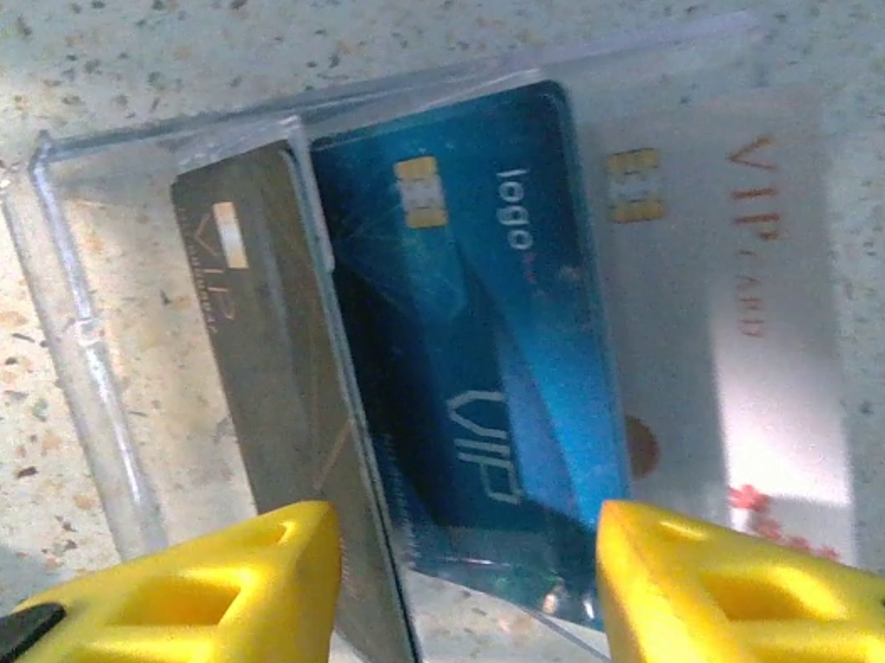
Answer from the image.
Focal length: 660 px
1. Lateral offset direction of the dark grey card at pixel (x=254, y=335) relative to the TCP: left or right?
left
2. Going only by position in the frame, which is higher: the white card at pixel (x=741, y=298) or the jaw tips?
the white card at pixel (x=741, y=298)
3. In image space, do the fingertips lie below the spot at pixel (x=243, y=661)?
no
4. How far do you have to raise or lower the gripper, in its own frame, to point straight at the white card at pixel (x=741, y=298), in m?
up by 0.027 m
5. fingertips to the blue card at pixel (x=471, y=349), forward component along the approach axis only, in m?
0.020 m
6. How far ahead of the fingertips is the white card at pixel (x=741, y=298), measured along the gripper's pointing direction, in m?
0.021 m
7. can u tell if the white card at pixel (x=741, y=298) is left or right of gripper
right
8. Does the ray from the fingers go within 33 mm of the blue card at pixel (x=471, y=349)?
yes
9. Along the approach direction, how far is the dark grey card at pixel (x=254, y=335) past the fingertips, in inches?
1.0 in
